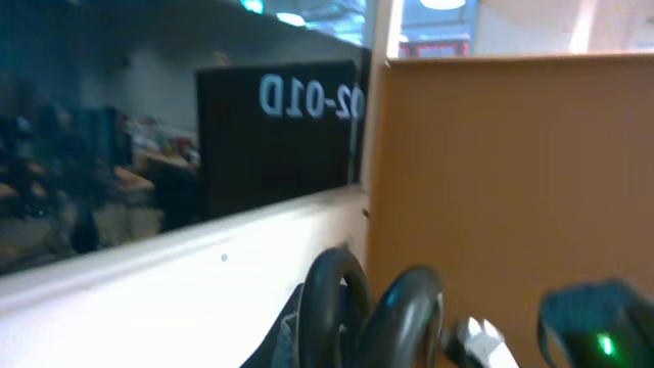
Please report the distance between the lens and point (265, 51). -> About 72.3 cm
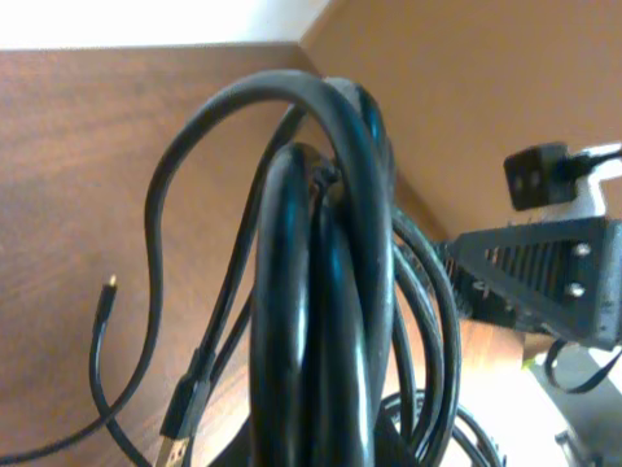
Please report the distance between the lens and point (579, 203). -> About 26.4 cm
